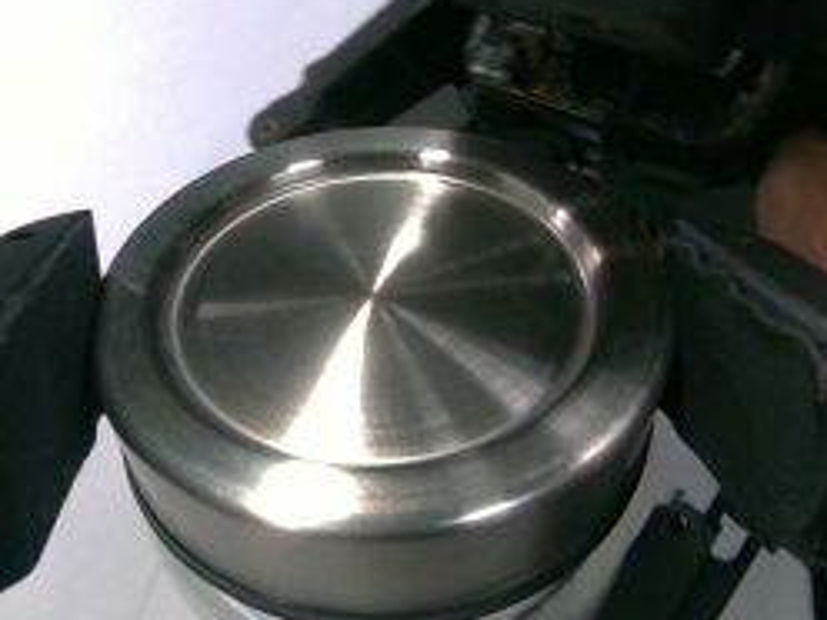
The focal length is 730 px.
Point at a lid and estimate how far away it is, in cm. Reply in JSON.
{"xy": [385, 308], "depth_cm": 9.1}
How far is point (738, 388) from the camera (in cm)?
8.3
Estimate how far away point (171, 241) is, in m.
0.099
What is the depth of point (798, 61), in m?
0.105
